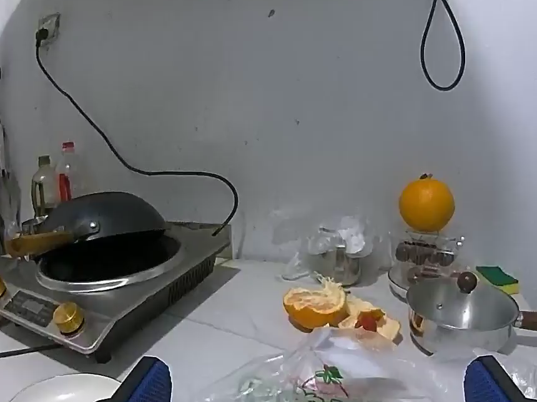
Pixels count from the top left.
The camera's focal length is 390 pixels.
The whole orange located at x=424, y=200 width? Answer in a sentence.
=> The width of the whole orange located at x=424, y=200 is 9.1 centimetres.
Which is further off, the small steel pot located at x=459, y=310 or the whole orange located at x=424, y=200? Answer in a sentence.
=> Between the small steel pot located at x=459, y=310 and the whole orange located at x=424, y=200, the one lying at greater depth is the whole orange.
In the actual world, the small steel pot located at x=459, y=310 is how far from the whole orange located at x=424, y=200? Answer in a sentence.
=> The small steel pot located at x=459, y=310 and the whole orange located at x=424, y=200 are 19.0 centimetres apart.
